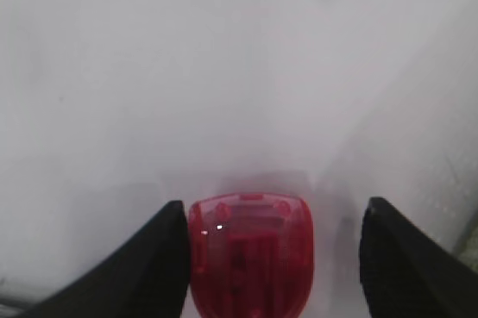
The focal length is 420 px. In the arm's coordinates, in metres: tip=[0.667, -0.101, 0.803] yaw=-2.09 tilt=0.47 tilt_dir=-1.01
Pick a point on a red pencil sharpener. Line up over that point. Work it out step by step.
Red pencil sharpener: at (251, 264)
Spot straight below the gripper: (270, 208)
Offset right in the image ≈ -0.005 m
Offset up in the image ≈ -0.016 m
Image right, in the arm's axes = (cos(yaw), sin(yaw)) = (cos(-2.09), sin(-2.09)) = (-0.496, -0.868)
Image up, in the arm's axes = (-sin(yaw), cos(yaw)) = (0.868, -0.496)
Move = offset right × image right + offset up × image up = -0.005 × (-0.496, -0.868) + (-0.016) × (0.868, -0.496) = (-0.011, 0.012) m
Target = tip + move = (0.667, -0.101) + (-0.011, 0.012) = (0.656, -0.089) m
Length of the move = √((-0.011)² + 0.012²) = 0.016 m
Lined up to begin with (within 0.02 m)? 0.016 < 0.02, so yes
